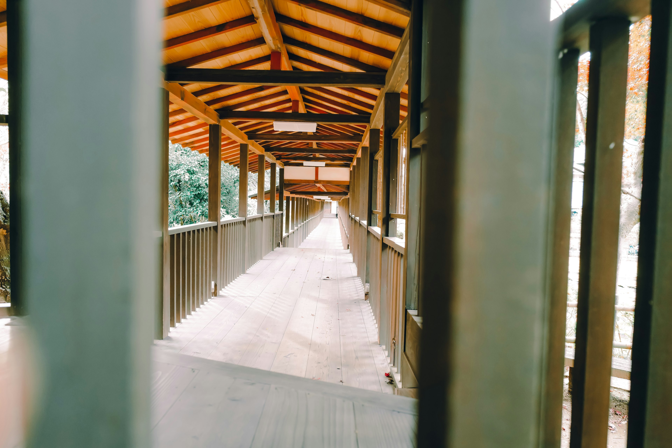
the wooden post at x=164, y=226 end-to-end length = 2.5 metres
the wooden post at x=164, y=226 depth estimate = 4.1 metres
